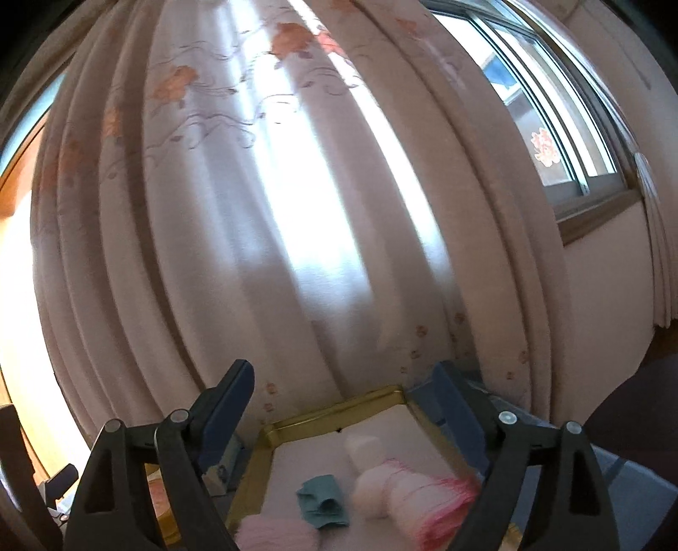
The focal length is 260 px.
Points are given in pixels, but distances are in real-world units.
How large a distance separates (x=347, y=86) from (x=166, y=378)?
53.1 cm

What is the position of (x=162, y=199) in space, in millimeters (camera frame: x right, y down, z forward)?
(-265, -134, 302)

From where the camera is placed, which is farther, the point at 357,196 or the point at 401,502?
the point at 357,196

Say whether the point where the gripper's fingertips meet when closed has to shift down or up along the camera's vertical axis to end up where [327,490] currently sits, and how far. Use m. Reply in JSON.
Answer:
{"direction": "down", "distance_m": 0.148}

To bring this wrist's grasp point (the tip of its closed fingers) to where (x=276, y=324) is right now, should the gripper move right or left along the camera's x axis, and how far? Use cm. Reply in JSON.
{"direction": "left", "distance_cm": 8.8}

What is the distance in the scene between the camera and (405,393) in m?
0.31

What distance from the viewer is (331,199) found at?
0.35 m

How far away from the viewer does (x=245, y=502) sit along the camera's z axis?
177mm

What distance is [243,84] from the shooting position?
1.139ft

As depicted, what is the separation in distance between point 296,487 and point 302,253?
0.30 metres

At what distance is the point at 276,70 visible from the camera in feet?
1.03

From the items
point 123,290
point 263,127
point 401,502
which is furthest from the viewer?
point 263,127

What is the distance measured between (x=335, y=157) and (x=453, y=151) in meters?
0.16

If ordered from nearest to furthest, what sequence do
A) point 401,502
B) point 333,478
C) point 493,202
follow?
point 401,502 → point 333,478 → point 493,202

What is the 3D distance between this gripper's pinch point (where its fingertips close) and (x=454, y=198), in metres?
0.23

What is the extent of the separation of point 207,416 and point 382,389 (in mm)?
297

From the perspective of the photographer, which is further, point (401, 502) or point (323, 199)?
point (323, 199)

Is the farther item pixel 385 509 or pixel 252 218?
pixel 252 218

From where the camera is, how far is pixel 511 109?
0.64 m

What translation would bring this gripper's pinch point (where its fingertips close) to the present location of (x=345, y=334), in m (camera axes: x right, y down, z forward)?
(0.004, 0.025, 0.237)

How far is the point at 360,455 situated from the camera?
197 millimetres

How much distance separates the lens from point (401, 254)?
0.35 m

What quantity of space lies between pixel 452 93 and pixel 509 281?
9.28 inches

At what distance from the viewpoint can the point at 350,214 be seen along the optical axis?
34.6cm

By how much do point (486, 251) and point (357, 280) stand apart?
176 mm

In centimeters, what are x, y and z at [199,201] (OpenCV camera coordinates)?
(-19.5, -12.3, 30.6)

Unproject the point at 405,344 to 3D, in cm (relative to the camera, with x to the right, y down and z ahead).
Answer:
(9.5, 8.0, 37.6)
